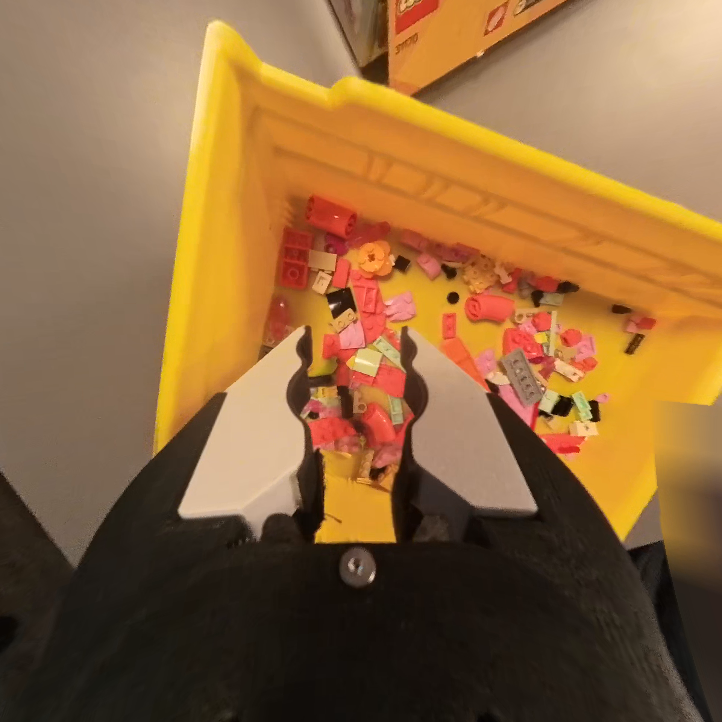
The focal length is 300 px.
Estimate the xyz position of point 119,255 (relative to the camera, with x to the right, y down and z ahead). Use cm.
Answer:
(-14.0, -6.1, 17.6)

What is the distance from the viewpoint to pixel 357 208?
0.166 meters

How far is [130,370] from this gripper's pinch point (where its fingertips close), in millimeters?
158

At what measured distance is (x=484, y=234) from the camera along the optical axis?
6.15 inches

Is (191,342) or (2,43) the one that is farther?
(2,43)

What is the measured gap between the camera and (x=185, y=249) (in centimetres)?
8.7

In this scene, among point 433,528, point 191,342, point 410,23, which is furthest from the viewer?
point 410,23

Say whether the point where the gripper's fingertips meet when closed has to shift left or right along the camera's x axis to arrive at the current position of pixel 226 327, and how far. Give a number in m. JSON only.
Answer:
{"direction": "left", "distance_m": 0.057}

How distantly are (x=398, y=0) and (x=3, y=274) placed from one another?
0.241 metres

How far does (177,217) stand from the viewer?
0.568 ft

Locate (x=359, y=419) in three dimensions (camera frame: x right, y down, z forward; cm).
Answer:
(-0.1, 4.2, 21.6)

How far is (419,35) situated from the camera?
0.426ft

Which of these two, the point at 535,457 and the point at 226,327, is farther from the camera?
the point at 226,327

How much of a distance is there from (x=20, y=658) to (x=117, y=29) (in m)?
2.011

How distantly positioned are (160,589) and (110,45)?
0.762 ft

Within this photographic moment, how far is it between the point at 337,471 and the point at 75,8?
290 mm

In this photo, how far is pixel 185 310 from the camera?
92 millimetres

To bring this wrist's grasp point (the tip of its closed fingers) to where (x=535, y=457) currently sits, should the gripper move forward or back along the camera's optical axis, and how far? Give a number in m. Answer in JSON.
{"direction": "back", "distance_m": 0.078}

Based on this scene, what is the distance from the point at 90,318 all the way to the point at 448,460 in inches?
8.74

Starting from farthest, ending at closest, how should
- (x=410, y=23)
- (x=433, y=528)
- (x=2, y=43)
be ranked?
(x=2, y=43) → (x=410, y=23) → (x=433, y=528)

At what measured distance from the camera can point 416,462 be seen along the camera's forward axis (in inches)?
2.85

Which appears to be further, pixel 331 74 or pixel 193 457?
pixel 331 74

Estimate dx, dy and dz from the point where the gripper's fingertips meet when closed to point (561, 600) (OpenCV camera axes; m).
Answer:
(0.031, 0.052, -0.105)

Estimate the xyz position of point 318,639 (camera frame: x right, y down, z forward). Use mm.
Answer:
(-6, 39, 43)

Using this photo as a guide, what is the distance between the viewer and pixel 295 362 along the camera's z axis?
106 mm

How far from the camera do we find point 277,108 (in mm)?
94

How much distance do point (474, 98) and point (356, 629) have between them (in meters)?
0.234
